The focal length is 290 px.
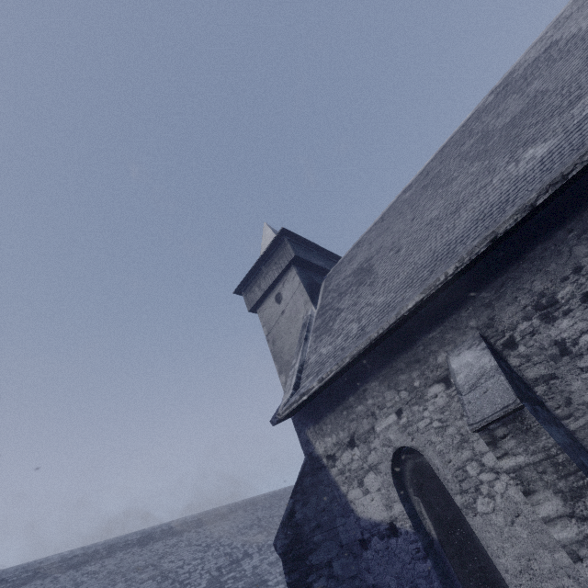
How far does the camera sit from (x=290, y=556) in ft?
18.5

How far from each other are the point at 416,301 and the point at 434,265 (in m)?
1.25

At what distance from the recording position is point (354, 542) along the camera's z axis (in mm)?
5707

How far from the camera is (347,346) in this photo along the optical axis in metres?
6.95

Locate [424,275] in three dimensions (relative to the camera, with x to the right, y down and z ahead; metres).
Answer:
(2.67, -0.39, 6.05)

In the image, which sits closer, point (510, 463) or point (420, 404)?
point (510, 463)

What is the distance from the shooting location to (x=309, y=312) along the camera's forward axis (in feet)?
37.3

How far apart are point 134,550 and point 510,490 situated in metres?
22.3

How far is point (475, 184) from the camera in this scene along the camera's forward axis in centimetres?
665

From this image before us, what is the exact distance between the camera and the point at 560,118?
5398 mm

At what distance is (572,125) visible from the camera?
4957mm

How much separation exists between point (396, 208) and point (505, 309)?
7.01 metres

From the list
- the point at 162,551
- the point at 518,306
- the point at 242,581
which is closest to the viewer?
the point at 518,306

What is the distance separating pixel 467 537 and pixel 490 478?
47.2 inches

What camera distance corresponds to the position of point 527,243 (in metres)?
4.67

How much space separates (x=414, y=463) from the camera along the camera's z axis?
550cm

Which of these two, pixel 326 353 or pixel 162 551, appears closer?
pixel 326 353

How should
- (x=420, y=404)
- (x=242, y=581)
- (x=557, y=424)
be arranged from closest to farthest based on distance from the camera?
(x=557, y=424) < (x=420, y=404) < (x=242, y=581)

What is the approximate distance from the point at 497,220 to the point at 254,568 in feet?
72.3

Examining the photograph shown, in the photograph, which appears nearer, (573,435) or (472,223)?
(573,435)

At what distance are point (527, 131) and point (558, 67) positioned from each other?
2280mm

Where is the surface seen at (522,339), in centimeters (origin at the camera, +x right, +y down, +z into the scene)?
(346, 69, 446)

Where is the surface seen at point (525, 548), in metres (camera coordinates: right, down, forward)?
(3.11, 3.42, 3.96)
